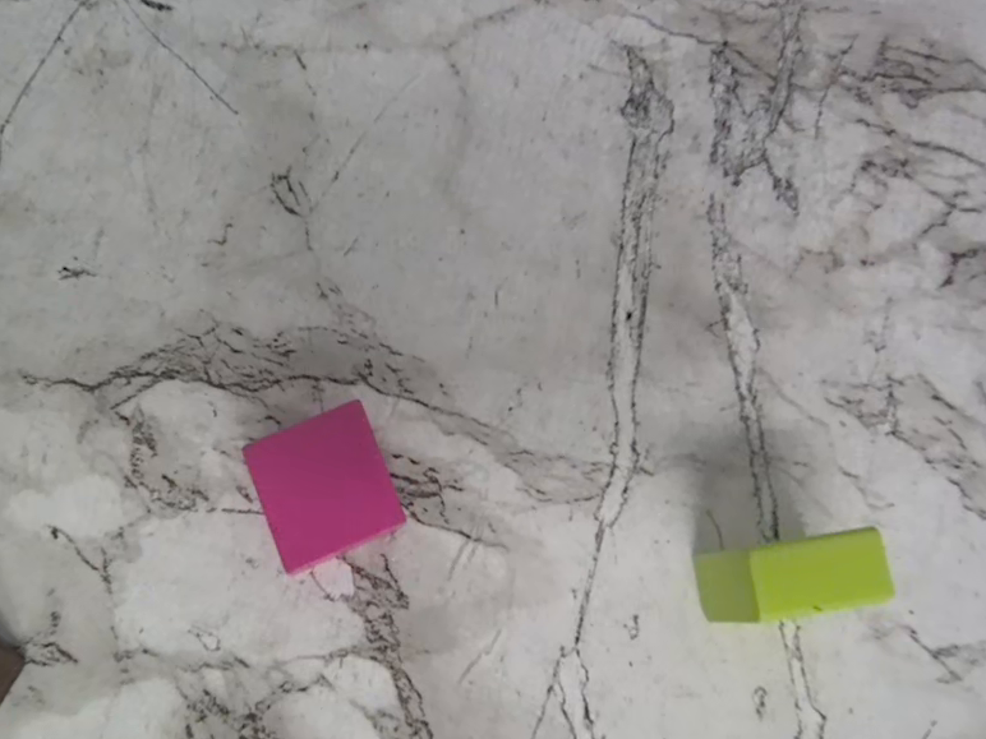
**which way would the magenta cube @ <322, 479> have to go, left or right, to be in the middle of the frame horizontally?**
Right

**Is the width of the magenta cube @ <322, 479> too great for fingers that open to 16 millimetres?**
Yes

